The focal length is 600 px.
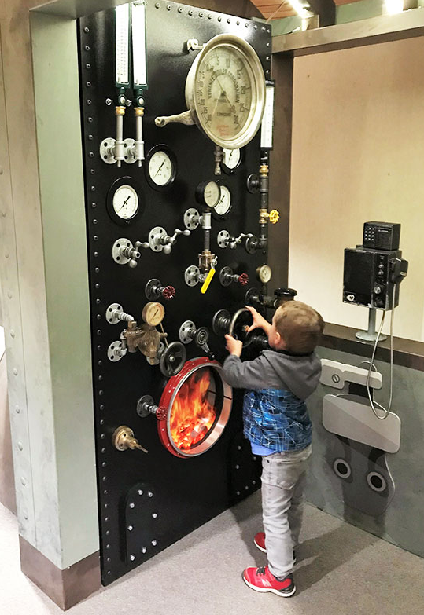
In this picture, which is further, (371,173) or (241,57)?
(371,173)

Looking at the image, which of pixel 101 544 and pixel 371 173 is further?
pixel 371 173

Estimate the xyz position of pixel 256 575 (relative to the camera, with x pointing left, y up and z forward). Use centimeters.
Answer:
(-18, -105, 236)

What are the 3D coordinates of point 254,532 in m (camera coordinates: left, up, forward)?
(-0.19, -1.00, 2.68)

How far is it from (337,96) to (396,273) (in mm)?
2227

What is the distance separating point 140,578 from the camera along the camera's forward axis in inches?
93.6

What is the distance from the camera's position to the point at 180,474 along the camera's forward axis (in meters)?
2.56

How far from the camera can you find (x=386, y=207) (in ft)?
13.3

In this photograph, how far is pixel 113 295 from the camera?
2141 millimetres

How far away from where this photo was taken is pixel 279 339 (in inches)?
85.9

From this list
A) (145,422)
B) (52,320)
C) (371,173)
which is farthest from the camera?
(371,173)

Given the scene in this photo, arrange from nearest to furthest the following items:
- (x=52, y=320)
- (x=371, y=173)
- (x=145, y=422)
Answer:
(x=52, y=320) → (x=145, y=422) → (x=371, y=173)

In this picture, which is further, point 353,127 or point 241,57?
point 353,127

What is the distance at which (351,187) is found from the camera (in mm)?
4245

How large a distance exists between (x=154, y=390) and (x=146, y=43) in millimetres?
1267

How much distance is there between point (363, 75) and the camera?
4.01 m

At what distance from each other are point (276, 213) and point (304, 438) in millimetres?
989

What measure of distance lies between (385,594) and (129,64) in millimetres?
2157

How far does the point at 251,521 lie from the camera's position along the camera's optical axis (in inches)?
108

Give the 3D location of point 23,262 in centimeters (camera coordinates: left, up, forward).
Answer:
(64, 15, 204)

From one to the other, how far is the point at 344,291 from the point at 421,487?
86cm

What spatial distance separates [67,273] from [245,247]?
2.90 feet

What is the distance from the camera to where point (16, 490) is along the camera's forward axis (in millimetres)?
2344
